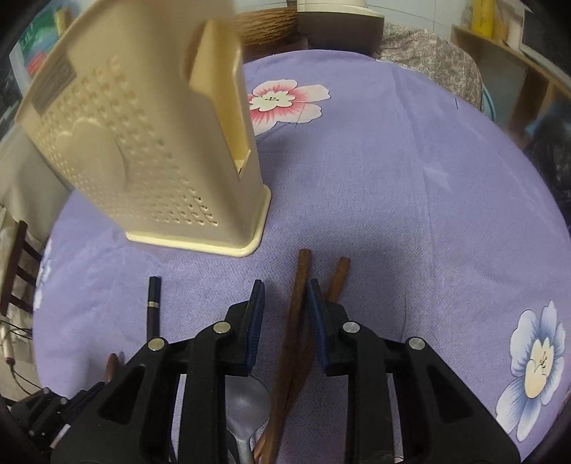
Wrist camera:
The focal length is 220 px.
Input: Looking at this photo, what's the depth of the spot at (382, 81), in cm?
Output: 25.8 centimetres.
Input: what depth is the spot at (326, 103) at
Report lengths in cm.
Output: 23.5 centimetres.
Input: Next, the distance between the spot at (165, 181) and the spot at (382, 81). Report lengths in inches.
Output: 13.3 inches.
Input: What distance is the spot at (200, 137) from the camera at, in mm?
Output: 68 millimetres.
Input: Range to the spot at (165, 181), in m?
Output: 0.085 metres.
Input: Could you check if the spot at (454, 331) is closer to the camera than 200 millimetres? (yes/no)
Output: Yes.
